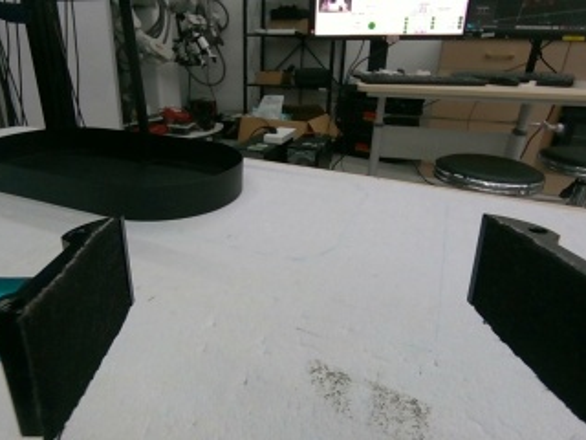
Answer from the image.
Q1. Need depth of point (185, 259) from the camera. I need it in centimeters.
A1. 26.0 centimeters

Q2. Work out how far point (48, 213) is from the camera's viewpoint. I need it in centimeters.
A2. 31.4 centimeters

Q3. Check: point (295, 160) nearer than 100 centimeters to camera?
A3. no

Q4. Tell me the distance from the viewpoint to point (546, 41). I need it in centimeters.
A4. 159.7 centimeters

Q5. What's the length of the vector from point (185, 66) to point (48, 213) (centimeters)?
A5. 306.3 centimeters

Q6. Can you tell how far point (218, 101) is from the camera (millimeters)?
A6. 3291 millimeters

